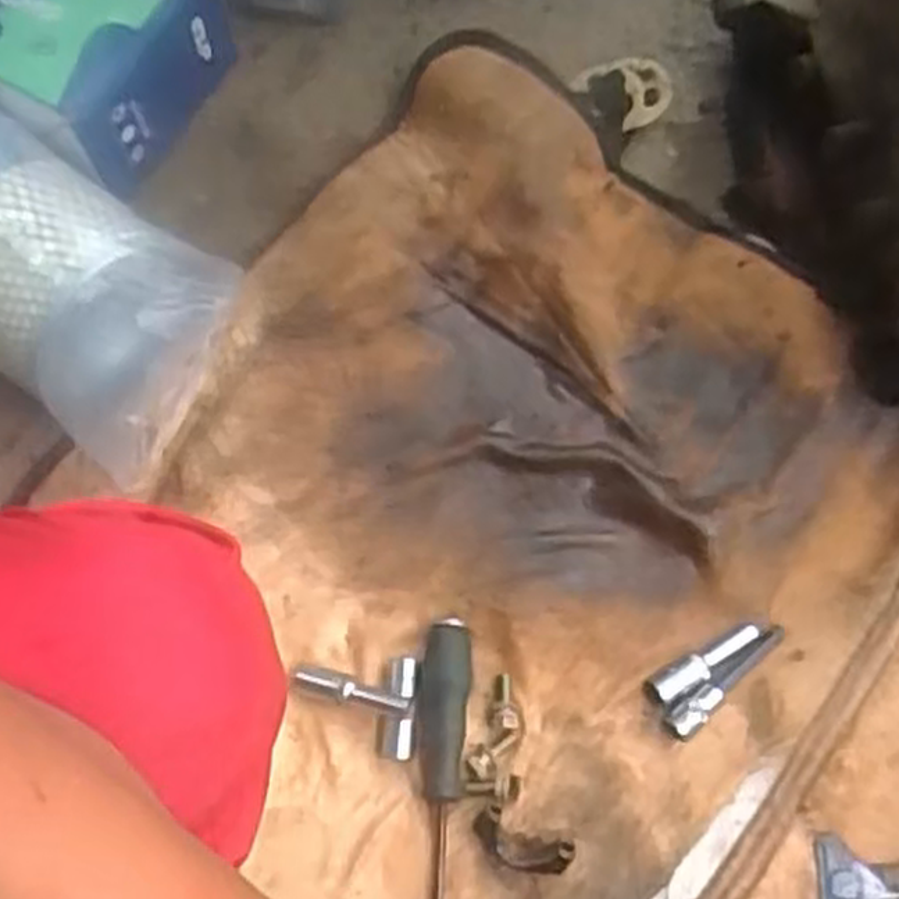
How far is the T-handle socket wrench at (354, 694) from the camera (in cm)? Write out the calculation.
Opposite edges: (291, 682), (415, 682)
True span across the line of sight ~ 8.0 cm
Span in pixels = 415 - 291 = 124 px
Focal length ~ 1080 px
Depth = focal length * true span / span in pixels = 1080 * 8.0 / 124 = 69.7 cm
